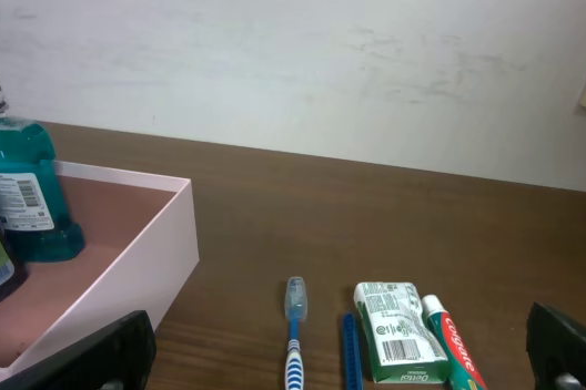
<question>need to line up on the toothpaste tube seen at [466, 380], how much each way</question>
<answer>3.9 inches right and 6.0 inches down</answer>
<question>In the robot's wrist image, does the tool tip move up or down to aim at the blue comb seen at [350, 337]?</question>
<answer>down</answer>
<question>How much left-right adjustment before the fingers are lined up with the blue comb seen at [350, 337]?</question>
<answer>0.7 inches right</answer>
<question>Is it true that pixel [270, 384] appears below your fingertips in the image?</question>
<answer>yes</answer>
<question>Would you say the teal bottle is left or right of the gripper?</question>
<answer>left</answer>
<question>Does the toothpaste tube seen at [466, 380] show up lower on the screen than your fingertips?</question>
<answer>yes</answer>
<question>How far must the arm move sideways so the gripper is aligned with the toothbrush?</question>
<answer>1.0 inches left</answer>
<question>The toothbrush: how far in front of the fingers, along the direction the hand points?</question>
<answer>6.7 inches</answer>
